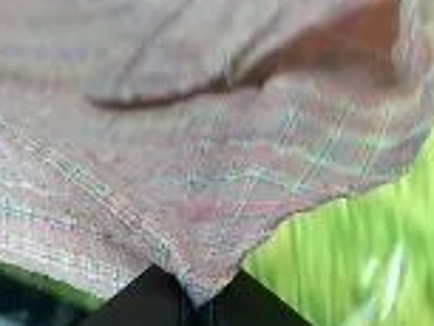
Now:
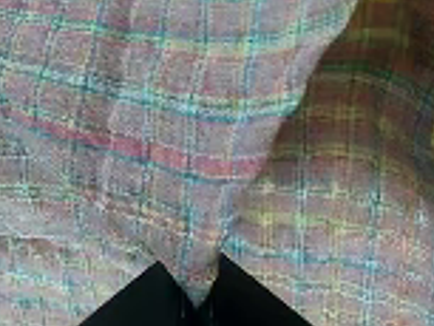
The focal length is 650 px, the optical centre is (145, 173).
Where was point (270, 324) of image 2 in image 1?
on the gripper
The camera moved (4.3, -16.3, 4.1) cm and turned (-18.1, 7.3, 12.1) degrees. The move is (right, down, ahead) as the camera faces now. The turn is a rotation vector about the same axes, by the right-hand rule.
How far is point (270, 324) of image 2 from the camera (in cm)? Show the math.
Same point in image 1: it moves with the camera, so can't triangulate
Estimated depth ≈ 12.2 cm
